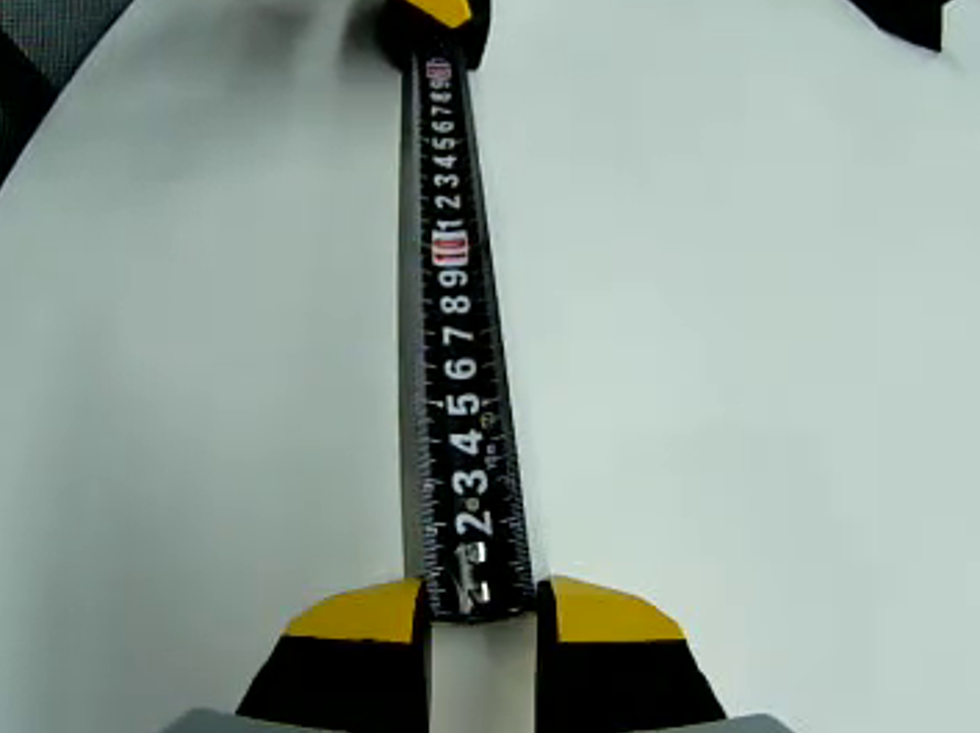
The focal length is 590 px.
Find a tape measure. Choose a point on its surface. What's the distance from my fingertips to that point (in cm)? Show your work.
Where the fingertips would meet: at (505, 555), depth ~ 12.5 cm
Tape measure: at (474, 562), depth ~ 11.7 cm
Forward = object depth - fingertip depth = 11.7 - 12.5 = -0.8 cm
Right of the fingertips ~ -0.7 cm
Down from the fingertips ~ -0.3 cm
Distance = sqrt(forward**2 + right**2 + down**2) = sqrt((-0.8)**2 + (-0.7)**2 + (-0.3)**2) = 1.1 cm
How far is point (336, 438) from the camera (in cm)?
14.9
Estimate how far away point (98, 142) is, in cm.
21.5
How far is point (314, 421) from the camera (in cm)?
15.1
